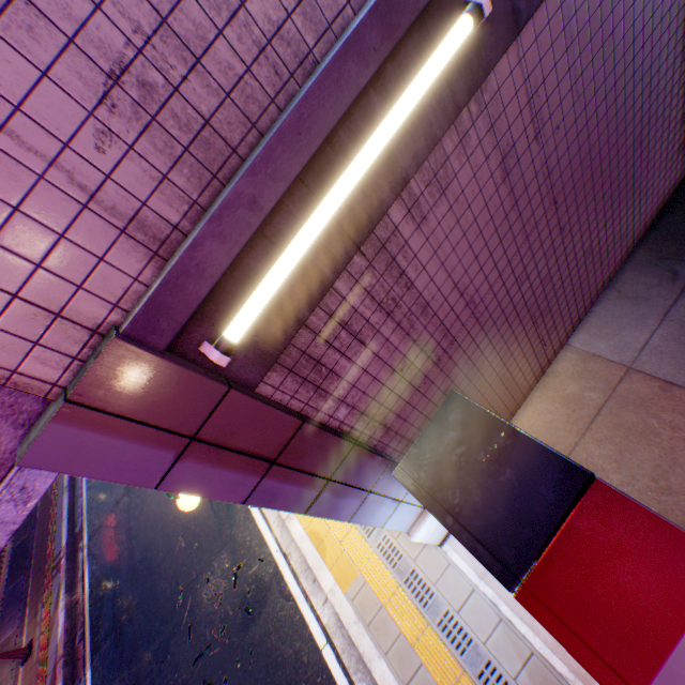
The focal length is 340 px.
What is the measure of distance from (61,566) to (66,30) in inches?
514

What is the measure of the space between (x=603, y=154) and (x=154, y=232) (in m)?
3.93

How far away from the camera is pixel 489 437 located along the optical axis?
2584mm

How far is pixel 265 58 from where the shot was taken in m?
1.41

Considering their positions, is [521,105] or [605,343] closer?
[521,105]

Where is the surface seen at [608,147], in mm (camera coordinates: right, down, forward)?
(2510, -1843, 3232)

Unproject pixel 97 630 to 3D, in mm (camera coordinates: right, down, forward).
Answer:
(-5498, 6484, 7699)

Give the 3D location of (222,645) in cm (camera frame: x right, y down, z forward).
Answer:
(-200, 505, 570)

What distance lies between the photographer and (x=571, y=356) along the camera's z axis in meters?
4.43

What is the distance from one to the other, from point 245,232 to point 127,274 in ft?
1.70

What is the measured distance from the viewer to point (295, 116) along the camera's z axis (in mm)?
1476

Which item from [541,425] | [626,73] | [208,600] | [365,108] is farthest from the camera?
[208,600]

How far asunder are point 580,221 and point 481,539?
3.19 metres

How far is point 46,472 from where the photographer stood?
1596mm

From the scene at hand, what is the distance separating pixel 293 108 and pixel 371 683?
5932 mm

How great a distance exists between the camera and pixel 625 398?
3902 millimetres

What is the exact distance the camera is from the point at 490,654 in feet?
11.7

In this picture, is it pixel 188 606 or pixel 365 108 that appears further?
pixel 188 606

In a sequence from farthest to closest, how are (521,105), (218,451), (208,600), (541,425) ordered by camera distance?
(208,600)
(541,425)
(521,105)
(218,451)

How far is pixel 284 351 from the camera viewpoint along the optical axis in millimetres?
2031

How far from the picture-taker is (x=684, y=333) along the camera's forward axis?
12.7 ft

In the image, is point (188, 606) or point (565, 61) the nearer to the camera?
point (565, 61)

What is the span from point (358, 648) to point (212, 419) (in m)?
4.37
